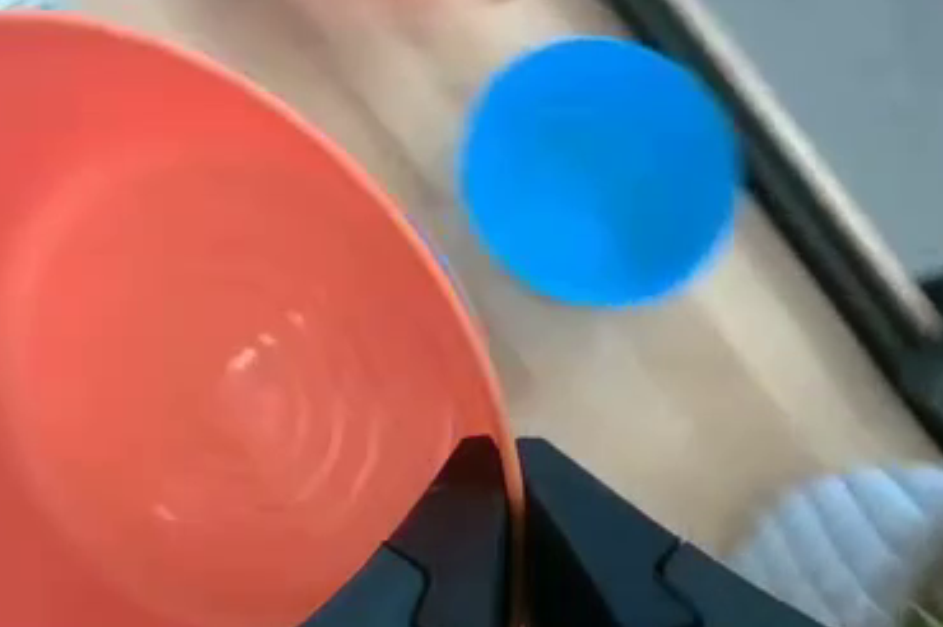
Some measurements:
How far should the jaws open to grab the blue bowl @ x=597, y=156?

11.7 cm

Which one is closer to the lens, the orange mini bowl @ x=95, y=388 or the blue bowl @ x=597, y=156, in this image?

The orange mini bowl

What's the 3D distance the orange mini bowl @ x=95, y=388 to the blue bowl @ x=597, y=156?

29.3 cm

